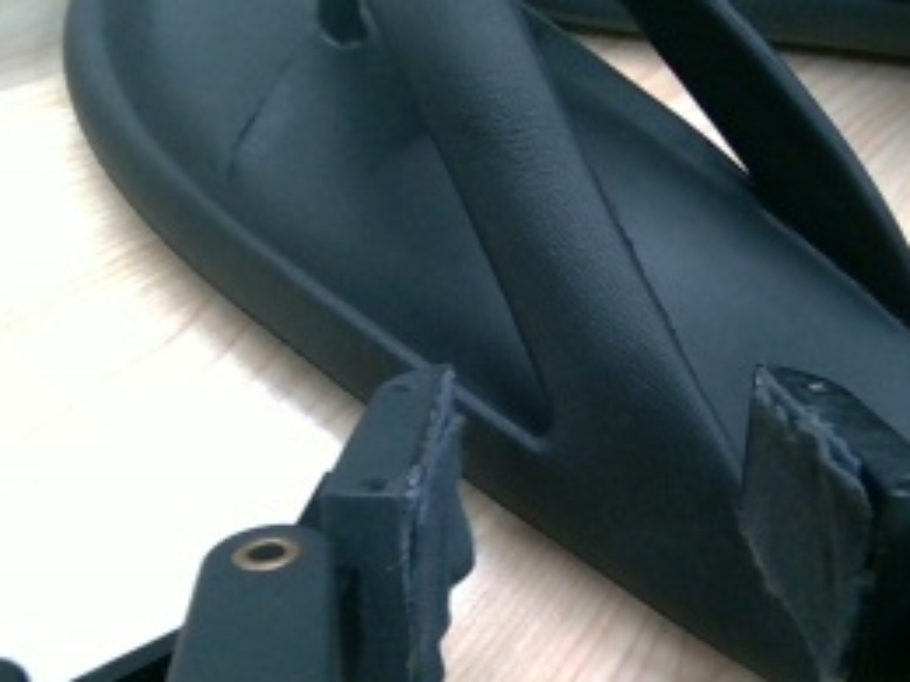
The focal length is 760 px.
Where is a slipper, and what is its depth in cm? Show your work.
Location: (442, 243)
Edge pixels: (467, 464), (771, 58)
Size in pixels = √((771 - 467)² + (464 - 58)²) = 507 px
Real size ≈ 10.8 cm
Depth = focal length × real size / size in pixels = 760 × 10.8 / 507 = 16.2 cm
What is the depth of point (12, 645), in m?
0.130
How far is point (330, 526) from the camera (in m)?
0.074
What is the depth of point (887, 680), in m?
0.080
